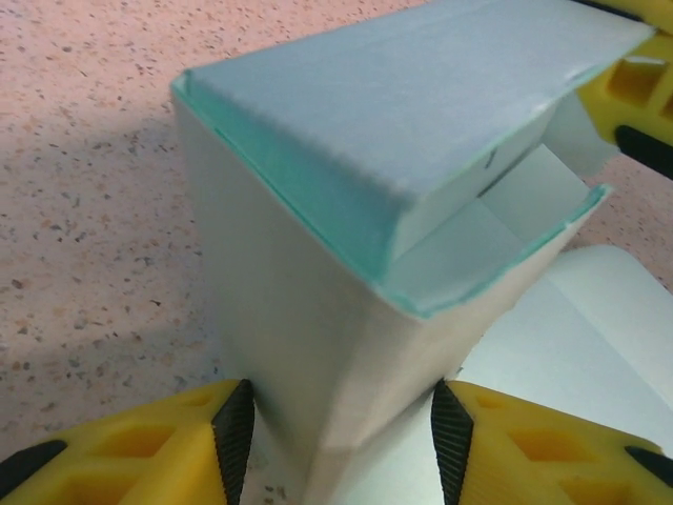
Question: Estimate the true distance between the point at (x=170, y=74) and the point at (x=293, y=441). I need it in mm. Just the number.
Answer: 163

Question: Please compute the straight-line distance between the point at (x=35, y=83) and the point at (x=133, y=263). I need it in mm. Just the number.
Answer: 85

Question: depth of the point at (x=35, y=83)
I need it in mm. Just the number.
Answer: 155

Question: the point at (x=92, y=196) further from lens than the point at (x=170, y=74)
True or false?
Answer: false

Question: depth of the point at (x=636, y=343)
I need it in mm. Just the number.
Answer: 196

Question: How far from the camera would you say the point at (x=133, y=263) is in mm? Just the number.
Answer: 136

